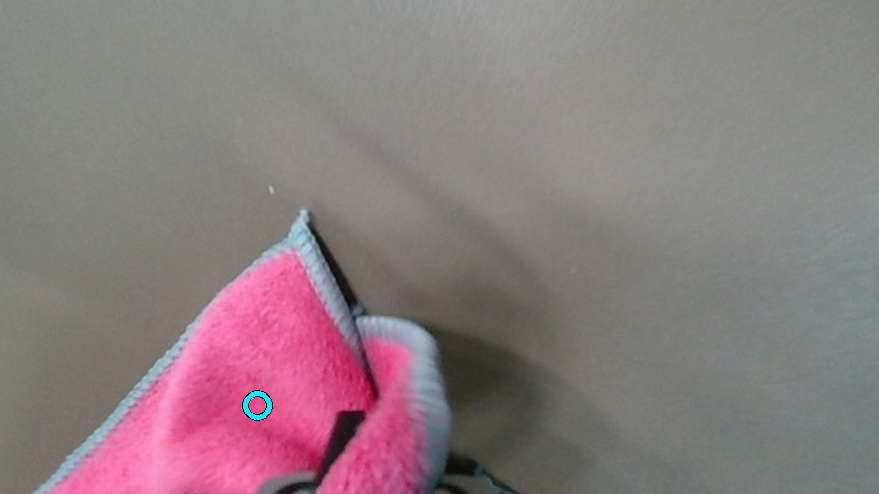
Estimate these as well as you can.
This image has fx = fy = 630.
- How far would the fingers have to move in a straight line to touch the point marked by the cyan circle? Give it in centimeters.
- 3.6 cm
